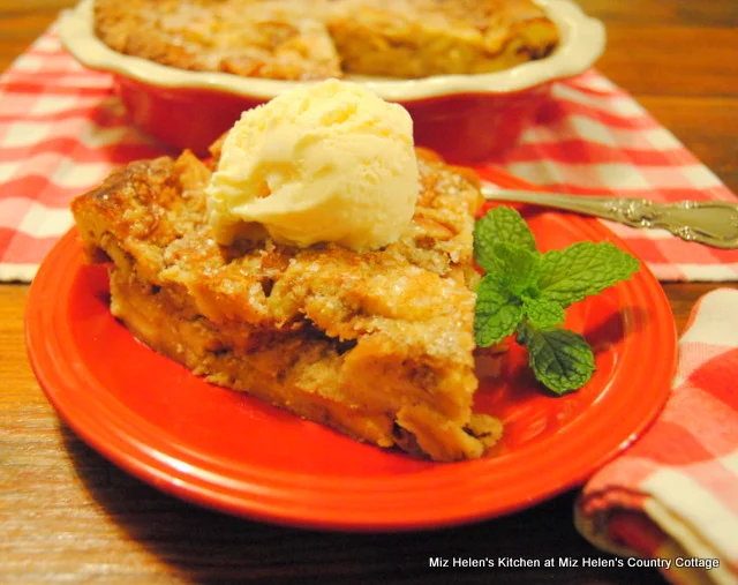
**Question:** What depth would a depth sensor at the camera report for the red plate near 322,458? Round it.
**Answer:** 10 inches.

**Question:** How far away does the scoop of vanilla ice cream near 317,170 sit from the point where this was shot? Round it.
**Answer:** 11 inches.

**Question:** what depth is the mint sprig near 541,294 at
Round it.
**Answer:** 12 inches.

**Question:** Tell me the distance from the camera to the apple bread pudding pie near 307,267. Round it.
**Answer:** 11 inches.

**Question:** Camera distance of the mint leaf near 582,271? Round it.
**Answer:** 12 inches.

